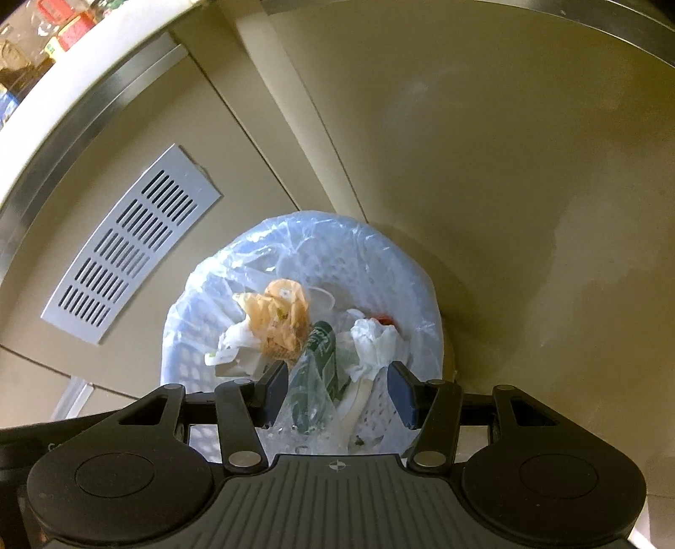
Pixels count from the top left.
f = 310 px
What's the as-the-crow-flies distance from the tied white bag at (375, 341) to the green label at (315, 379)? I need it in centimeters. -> About 5.3 centimeters
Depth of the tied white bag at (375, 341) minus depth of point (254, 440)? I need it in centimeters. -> About 17.1 centimeters
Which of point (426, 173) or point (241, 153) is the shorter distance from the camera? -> Point (426, 173)
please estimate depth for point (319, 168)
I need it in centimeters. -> About 34.5 centimeters
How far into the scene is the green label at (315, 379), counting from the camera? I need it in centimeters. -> About 22.8 centimeters
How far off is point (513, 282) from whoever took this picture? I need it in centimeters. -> About 20.6 centimeters
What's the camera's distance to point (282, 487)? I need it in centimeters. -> About 4.8 centimeters
